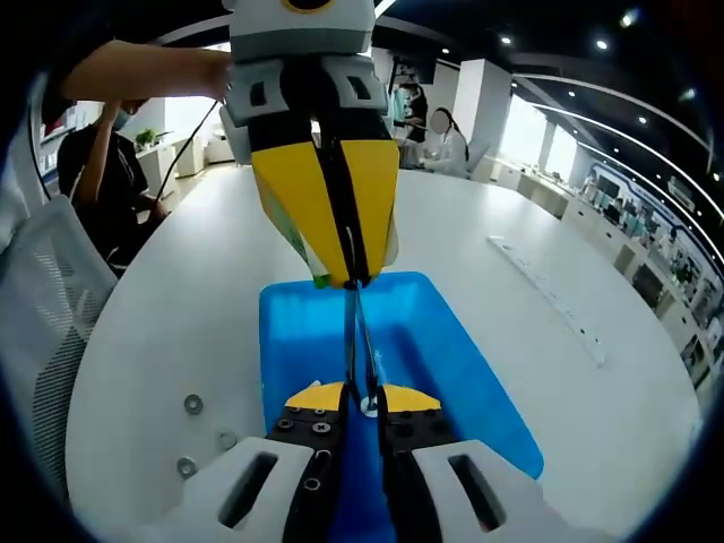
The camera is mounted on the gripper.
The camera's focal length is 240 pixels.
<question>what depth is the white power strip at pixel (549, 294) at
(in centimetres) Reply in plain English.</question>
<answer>The depth is 27.6 centimetres.</answer>
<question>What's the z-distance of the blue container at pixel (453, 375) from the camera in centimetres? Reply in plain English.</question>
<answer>It's 14.1 centimetres away.</answer>
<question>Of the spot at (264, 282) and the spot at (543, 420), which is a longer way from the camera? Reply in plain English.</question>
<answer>I'd go with the spot at (264, 282).</answer>
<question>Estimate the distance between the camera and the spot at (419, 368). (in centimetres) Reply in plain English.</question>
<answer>Approximately 16.9 centimetres.</answer>
